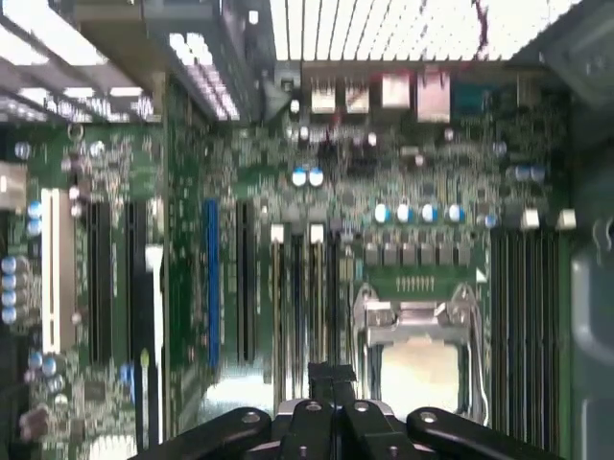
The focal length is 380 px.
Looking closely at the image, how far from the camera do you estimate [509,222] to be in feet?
0.66

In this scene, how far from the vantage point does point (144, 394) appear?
0.476ft

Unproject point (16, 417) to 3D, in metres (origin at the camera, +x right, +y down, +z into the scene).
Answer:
(-0.154, 0.097, 0.201)

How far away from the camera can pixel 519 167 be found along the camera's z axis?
0.712 feet

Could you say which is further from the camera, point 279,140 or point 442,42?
point 279,140

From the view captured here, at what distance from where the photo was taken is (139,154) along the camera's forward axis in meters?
0.21

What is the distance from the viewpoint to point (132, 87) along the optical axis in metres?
0.16

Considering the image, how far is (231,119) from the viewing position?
0.20 metres

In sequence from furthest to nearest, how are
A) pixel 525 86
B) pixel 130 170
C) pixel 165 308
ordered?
1. pixel 130 170
2. pixel 525 86
3. pixel 165 308

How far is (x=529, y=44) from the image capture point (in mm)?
166

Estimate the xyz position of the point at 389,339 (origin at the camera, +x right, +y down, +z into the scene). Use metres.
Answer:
(0.046, 0.058, 0.210)

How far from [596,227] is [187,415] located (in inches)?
8.92

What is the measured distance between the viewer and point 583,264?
0.21 m

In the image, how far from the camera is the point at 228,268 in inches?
8.48

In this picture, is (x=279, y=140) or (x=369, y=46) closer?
(x=369, y=46)

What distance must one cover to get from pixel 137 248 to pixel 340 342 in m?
0.12

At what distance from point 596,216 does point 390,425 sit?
0.584 feet

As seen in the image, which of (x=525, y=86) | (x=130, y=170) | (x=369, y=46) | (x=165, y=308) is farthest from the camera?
(x=130, y=170)

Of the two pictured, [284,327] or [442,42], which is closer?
[442,42]

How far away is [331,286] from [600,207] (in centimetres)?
14.9

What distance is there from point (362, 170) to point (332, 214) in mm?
30

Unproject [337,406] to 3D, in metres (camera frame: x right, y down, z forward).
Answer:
(0.010, 0.054, 0.120)

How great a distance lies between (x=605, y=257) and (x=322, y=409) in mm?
180
